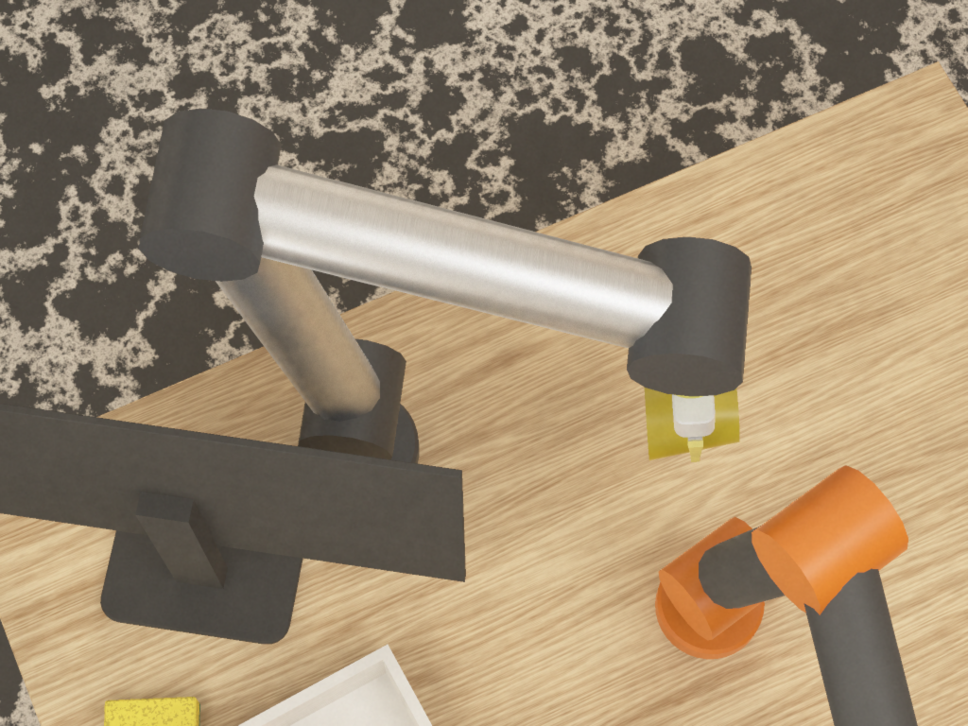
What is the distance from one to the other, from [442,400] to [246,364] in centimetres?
24.2

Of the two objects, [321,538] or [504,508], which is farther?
[504,508]

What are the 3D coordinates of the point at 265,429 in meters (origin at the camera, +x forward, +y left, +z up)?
(2.218, 0.260, -0.079)

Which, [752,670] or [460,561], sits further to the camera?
[752,670]

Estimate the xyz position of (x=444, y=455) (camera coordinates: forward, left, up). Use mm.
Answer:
(2207, 46, -109)

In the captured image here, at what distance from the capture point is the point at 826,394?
2234 mm

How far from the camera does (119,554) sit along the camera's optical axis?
7.063 feet

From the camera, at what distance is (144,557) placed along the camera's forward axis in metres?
2.151

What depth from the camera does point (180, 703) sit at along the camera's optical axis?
6.780 ft

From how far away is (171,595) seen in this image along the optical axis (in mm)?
2135

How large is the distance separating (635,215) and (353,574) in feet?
1.874

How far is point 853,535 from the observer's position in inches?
62.91

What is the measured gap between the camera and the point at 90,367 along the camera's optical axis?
2.936 m

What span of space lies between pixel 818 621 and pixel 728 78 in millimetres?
1663

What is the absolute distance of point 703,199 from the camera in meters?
2.328

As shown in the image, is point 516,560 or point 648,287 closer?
point 648,287

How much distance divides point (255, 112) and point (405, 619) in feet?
4.045
